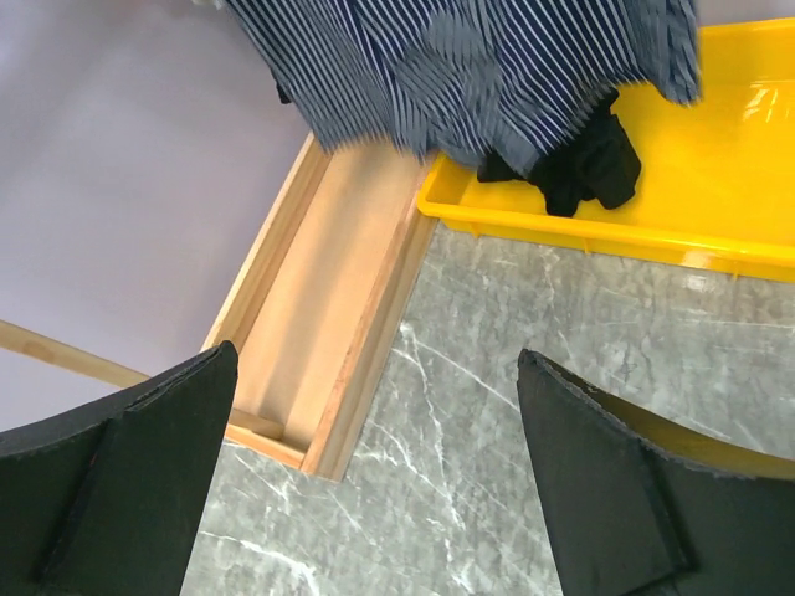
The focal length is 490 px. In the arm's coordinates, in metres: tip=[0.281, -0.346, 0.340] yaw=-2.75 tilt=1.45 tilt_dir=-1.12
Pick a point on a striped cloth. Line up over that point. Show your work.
Striped cloth: at (460, 77)
Where the gripper would land: (571, 511)
Gap right in the image ≈ 0.003 m
Gap up in the image ≈ 0.295 m
Image right, in the arm's axes = (cos(yaw), sin(yaw)) = (cos(-2.75), sin(-2.75)) = (-0.924, -0.382)
Image up, in the arm's axes = (-sin(yaw), cos(yaw)) = (0.382, -0.924)
Move = gap right × image right + gap up × image up = 0.003 × (-0.924, -0.382) + 0.295 × (0.382, -0.924) = (0.110, -0.274) m
New position = tip + move = (0.281, -0.346) + (0.110, -0.274) = (0.391, -0.620) m
Distance to move = √(0.110² + (-0.274)²) = 0.295 m
Lined up to begin with (within 0.02 m)? 0.295 ≥ 0.02, so no
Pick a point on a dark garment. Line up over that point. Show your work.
Dark garment: at (598, 167)
Where the gripper would land: (571, 511)
Gap right in the image ≈ 0.087 m
Gap up in the image ≈ 0.283 m
Image right, in the arm's axes = (cos(yaw), sin(yaw)) = (cos(-2.75), sin(-2.75)) = (-0.924, -0.382)
Image up, in the arm's axes = (-sin(yaw), cos(yaw)) = (0.382, -0.924)
Move = gap right × image right + gap up × image up = 0.087 × (-0.924, -0.382) + 0.283 × (0.382, -0.924) = (0.028, -0.295) m
New position = tip + move = (0.281, -0.346) + (0.028, -0.295) = (0.309, -0.641) m
Distance to move = √(0.028² + (-0.295)²) = 0.296 m
Lined up to begin with (within 0.02 m)? 0.296 ≥ 0.02, so no
